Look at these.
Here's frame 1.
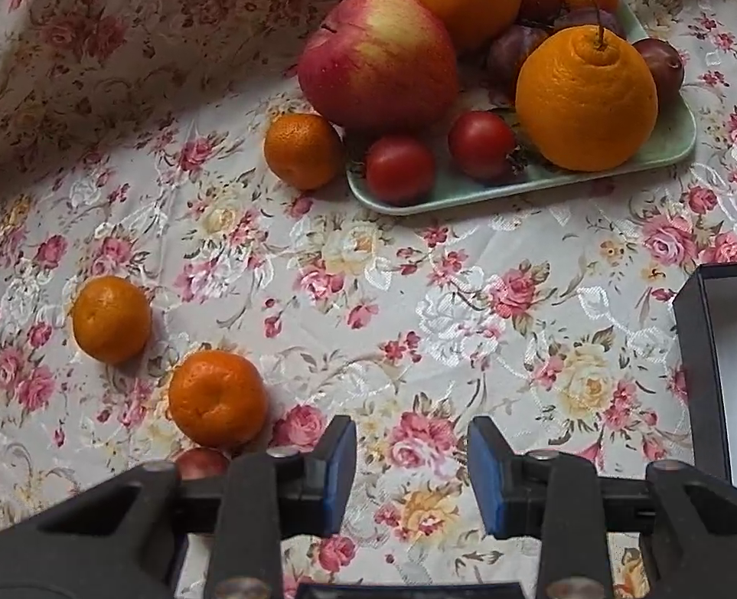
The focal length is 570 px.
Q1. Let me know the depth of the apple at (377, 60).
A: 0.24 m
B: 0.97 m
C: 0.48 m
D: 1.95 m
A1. A

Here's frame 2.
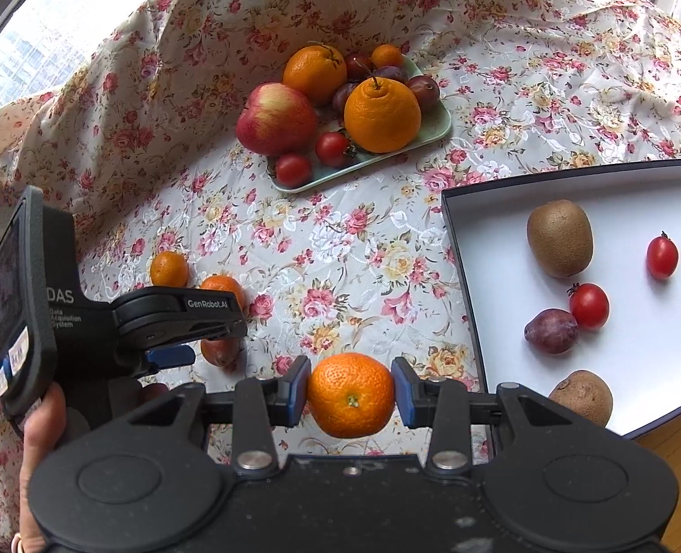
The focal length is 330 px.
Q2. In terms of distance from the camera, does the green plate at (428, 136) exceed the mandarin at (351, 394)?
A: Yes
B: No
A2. A

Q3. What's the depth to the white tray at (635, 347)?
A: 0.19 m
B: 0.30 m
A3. A

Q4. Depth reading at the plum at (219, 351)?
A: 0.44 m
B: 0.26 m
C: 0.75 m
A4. B

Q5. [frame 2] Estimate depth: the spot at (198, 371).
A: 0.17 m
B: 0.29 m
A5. B

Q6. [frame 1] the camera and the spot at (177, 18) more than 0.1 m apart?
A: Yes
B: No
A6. A

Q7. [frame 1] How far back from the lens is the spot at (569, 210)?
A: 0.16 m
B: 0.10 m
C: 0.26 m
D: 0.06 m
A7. C

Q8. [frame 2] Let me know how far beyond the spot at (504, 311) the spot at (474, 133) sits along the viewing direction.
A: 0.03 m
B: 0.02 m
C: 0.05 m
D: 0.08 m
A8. C

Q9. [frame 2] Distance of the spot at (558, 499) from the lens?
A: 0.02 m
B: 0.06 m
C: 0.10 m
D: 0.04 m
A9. D

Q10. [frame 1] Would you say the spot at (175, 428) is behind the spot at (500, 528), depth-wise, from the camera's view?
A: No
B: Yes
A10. B

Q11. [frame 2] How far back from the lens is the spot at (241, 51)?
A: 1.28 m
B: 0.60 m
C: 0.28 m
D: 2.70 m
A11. C

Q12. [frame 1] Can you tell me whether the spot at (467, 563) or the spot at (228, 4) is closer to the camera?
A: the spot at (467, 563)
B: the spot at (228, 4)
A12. A

